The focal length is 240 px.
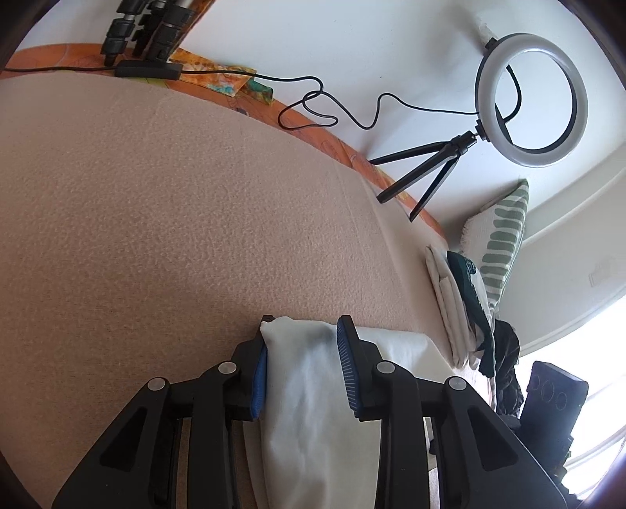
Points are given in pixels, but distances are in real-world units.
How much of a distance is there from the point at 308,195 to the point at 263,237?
0.255 ft

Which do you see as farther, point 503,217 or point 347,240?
point 503,217

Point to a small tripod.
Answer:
(528, 98)

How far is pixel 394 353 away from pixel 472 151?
54.2 cm

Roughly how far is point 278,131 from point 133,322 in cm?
22.7

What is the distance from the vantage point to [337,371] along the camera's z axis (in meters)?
0.135

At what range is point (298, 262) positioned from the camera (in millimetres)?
163

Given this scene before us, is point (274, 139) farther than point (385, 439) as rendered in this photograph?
Yes

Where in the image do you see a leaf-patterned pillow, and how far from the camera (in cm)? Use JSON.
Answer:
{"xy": [500, 242], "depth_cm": 66.0}

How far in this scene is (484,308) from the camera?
15.26 inches

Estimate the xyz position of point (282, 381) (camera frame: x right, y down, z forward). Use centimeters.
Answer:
(-1.3, 5.7, 10.3)

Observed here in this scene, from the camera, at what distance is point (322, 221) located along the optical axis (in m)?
0.207

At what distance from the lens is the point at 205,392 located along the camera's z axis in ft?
0.208

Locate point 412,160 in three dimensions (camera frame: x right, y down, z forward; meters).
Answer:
(0.225, -0.217, 0.458)

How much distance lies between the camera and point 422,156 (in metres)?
0.450

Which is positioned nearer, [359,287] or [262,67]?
[359,287]

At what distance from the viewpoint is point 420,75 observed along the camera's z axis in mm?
262

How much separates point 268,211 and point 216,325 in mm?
91

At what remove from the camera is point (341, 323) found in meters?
0.113
